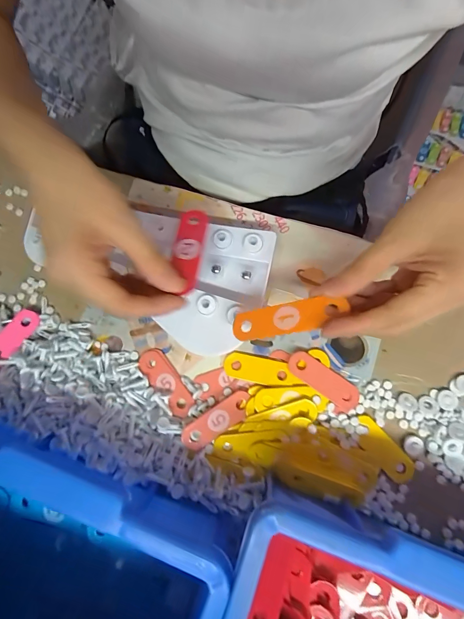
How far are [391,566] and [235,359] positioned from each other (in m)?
0.17

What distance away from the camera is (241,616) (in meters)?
0.17

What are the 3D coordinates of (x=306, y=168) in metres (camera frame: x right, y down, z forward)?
(0.079, -0.151, 0.333)

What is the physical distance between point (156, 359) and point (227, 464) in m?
0.11

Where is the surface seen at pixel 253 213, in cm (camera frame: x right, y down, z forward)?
(2.2, -9.6, 31.1)

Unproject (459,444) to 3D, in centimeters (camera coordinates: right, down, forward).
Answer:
(18.7, 11.0, 25.6)

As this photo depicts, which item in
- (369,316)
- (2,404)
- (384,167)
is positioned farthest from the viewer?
(384,167)

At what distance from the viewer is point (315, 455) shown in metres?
0.26

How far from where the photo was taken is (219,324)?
0.887 ft

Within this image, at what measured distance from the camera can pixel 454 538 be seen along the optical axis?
25.4 cm

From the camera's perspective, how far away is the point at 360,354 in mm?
282

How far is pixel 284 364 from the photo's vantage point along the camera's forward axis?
282 millimetres

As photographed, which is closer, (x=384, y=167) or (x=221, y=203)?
(x=221, y=203)

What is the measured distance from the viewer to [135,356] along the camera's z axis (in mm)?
297

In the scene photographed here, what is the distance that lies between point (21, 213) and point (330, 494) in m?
0.40

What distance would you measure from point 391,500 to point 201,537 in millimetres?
160

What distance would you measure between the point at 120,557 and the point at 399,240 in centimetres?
32.3

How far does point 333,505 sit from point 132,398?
7.36 inches

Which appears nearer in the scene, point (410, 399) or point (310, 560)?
point (310, 560)

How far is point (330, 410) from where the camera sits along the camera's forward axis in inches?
10.72

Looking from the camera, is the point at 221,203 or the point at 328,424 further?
the point at 221,203

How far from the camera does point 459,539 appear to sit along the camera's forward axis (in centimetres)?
25.3

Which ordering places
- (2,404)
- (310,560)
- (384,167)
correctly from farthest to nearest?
(384,167) → (2,404) → (310,560)
